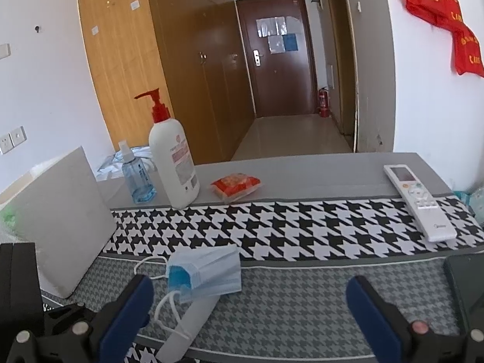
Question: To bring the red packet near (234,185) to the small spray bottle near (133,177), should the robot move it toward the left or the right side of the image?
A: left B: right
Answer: A

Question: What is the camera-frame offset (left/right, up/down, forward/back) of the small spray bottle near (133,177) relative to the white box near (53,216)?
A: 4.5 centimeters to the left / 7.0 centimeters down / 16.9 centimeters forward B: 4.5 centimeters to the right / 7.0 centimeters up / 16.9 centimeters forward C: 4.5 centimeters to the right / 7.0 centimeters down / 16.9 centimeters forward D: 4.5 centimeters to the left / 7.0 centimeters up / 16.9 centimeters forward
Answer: B

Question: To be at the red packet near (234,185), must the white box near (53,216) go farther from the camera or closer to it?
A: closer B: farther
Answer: B

